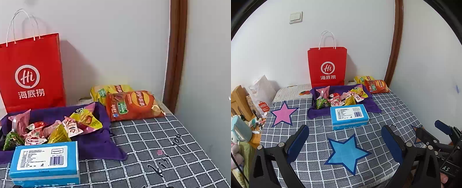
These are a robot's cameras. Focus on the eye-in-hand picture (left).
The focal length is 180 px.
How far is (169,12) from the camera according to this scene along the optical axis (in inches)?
27.63

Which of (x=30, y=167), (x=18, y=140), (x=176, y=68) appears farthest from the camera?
(x=176, y=68)

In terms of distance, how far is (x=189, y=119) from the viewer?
736 millimetres

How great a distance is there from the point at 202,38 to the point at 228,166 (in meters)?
0.458

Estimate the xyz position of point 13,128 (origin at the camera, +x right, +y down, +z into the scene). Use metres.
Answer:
(-0.306, 0.091, 0.473)

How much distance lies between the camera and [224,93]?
52.9cm

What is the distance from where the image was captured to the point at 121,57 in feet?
2.413

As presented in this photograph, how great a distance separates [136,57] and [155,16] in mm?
206

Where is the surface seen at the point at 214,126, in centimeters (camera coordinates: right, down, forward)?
(36.6, 9.7, 57.9)

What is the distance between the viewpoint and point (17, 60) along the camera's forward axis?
504mm

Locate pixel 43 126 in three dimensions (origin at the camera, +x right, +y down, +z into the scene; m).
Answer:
(-0.212, 0.090, 0.490)

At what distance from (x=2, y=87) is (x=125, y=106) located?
0.422m

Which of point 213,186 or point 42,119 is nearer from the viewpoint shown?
point 213,186

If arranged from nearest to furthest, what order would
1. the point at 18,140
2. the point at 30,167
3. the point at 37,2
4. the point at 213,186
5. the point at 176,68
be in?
the point at 30,167, the point at 213,186, the point at 18,140, the point at 37,2, the point at 176,68

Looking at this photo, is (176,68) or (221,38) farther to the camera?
(176,68)

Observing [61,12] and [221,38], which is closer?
[221,38]

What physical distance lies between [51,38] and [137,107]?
351 mm

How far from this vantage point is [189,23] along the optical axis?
66.7cm

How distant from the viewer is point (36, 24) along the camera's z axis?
1.913ft

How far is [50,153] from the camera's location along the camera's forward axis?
1.185 ft

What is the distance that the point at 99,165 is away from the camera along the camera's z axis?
0.411m

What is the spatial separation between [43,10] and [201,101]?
674 millimetres

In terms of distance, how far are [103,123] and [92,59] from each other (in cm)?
29.8
